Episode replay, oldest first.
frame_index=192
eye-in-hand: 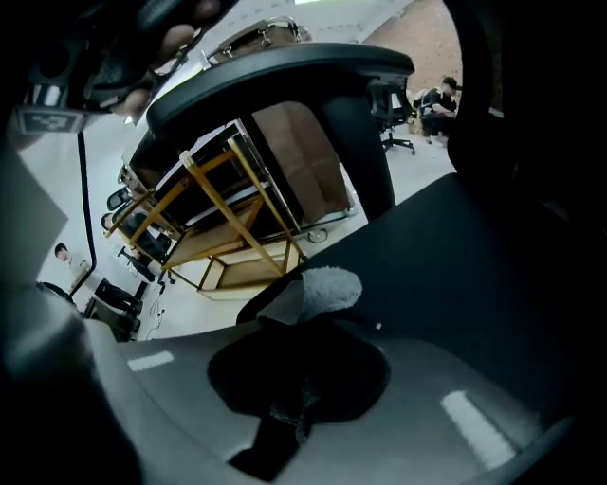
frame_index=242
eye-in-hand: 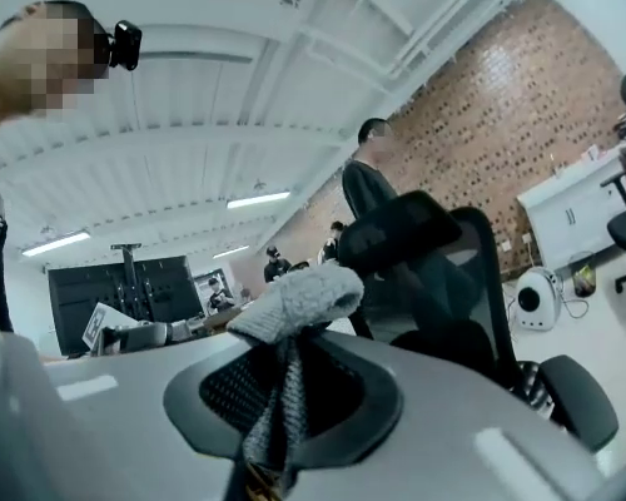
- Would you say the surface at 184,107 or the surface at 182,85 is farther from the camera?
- the surface at 184,107
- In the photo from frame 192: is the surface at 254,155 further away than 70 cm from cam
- no
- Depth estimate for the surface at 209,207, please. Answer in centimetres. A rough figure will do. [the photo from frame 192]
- ~72 cm
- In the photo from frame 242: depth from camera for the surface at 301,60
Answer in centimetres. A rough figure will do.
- ~136 cm
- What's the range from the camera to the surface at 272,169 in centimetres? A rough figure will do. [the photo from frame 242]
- ~304 cm
